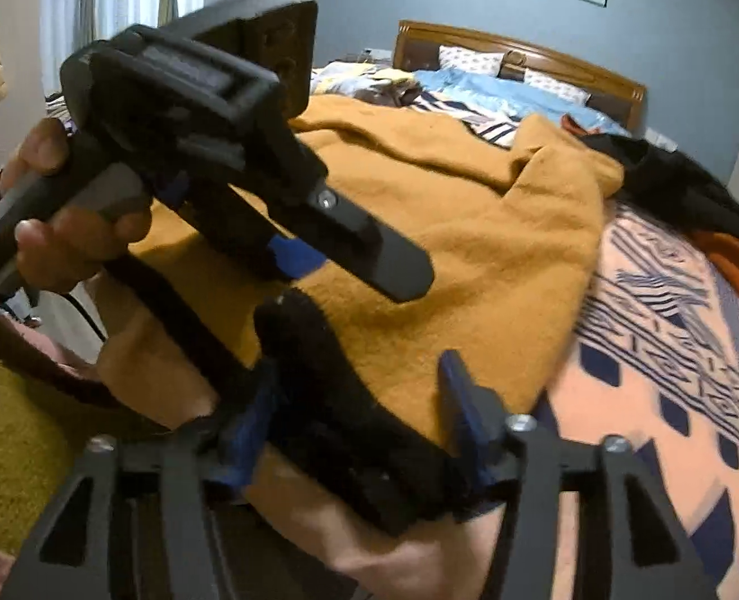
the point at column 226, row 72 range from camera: 0.066 m
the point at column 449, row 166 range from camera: 0.293 m
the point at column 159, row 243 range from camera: 0.178 m
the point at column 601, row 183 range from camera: 0.314 m
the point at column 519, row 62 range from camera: 1.701 m
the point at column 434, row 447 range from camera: 0.109 m
